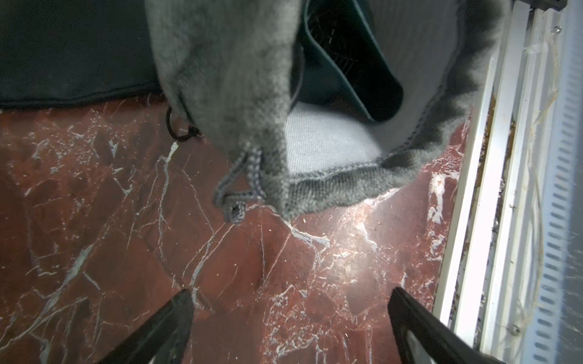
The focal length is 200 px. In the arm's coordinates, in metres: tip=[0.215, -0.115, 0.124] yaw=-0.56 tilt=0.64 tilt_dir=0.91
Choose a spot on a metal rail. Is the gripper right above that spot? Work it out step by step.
Metal rail: pixel (505, 189)
Going straight down, the gripper lands at: (283, 255)
Gap right in the image ≈ 0.256 m
Gap up in the image ≈ 0.064 m
Image right, in the arm's axes = (cos(yaw), sin(yaw)) = (cos(-0.56), sin(-0.56)) = (0.847, -0.531)
Image up, in the arm's axes = (-sin(yaw), cos(yaw)) = (0.531, 0.847)
Move = gap right × image right + gap up × image up = 0.256 × (0.847, -0.531) + 0.064 × (0.531, 0.847) = (0.251, -0.082) m
New position = tip + move = (0.215, -0.115) + (0.251, -0.082) = (0.466, -0.197) m
Distance to move = √(0.251² + (-0.082)²) = 0.264 m
Lined up (within 0.02 m)? 0.264 ≥ 0.02, so no
